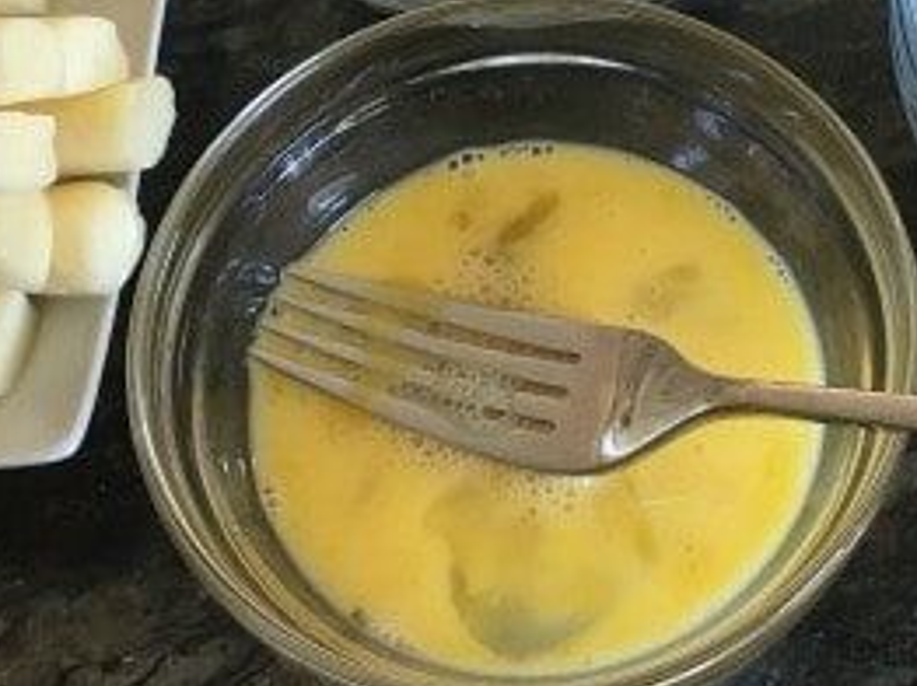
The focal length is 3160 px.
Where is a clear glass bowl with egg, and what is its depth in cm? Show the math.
Pixel: (421, 127)
Edges: (148, 470), (869, 162)
Apparent size = sqrt((869 - 148)^2 + (470 - 162)^2) = 784 px
Actual size: about 12.8 cm
Distance from the camera = focal length * actual size / apparent size = 3160 * 12.8 / 784 = 51.6 cm
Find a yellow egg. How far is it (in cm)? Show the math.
Pixel: (519, 523)
Edges: (386, 635), (715, 201)
Apparent size = sqrt((715 - 386)^2 + (635 - 201)^2) = 545 px
Actual size: about 8.4 cm
Distance from the camera = focal length * actual size / apparent size = 3160 * 8.4 / 545 = 48.7 cm
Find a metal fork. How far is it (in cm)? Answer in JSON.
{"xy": [663, 397], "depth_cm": 47.9}
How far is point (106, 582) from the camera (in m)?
0.501
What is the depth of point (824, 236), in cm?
51.6
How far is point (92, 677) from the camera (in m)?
0.493
